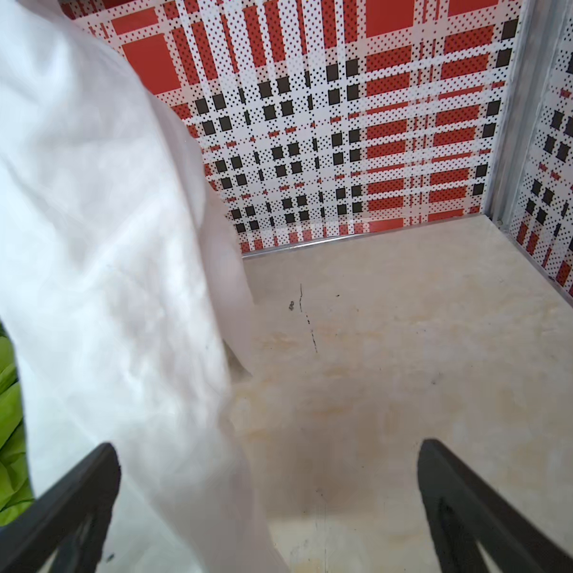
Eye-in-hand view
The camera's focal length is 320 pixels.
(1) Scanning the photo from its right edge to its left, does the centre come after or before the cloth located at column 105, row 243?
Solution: Before
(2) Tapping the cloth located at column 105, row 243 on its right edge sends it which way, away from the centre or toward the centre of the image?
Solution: Away from the centre
